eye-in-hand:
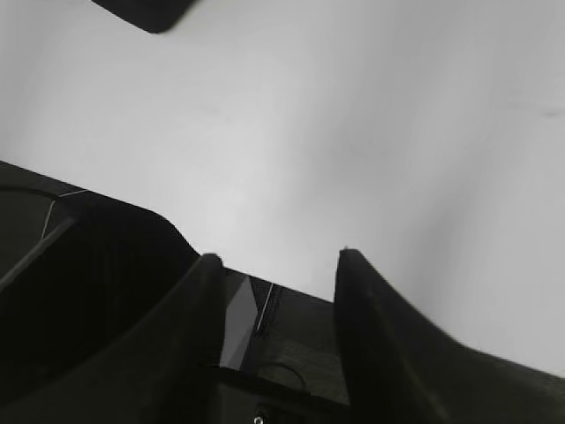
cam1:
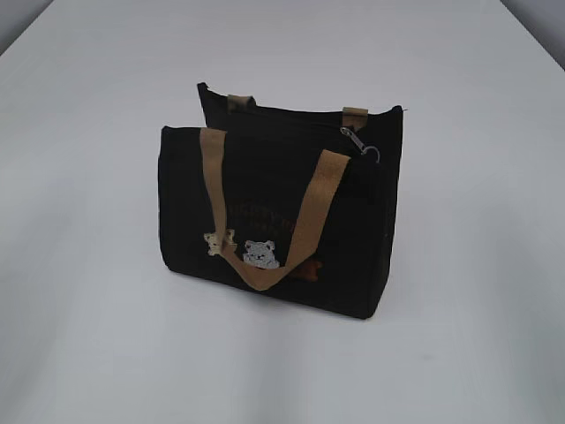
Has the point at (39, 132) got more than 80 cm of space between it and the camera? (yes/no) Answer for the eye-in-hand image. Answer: No.
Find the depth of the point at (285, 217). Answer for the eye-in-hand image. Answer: 32.6 cm.
